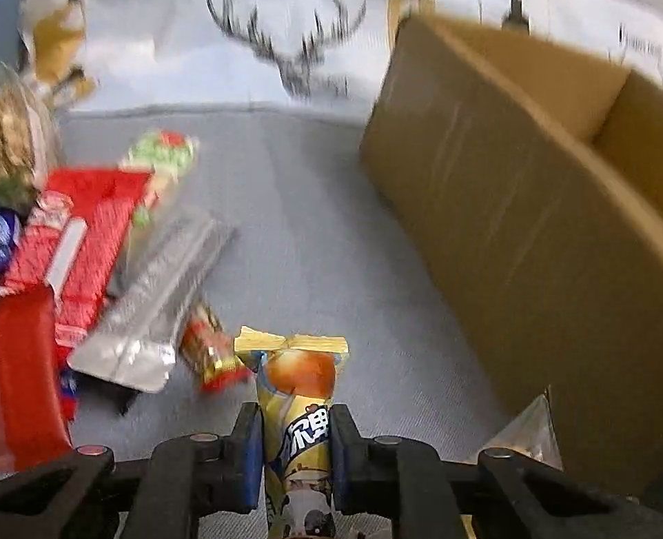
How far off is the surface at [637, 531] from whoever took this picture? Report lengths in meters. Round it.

That's 0.06 meters.

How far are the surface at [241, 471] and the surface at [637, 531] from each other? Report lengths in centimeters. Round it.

7 centimeters or so.

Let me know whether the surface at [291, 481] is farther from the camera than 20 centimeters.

nope

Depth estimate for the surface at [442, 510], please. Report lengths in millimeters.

About 76 millimeters.

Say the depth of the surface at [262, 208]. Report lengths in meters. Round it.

Maybe 0.33 meters.

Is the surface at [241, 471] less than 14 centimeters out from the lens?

yep

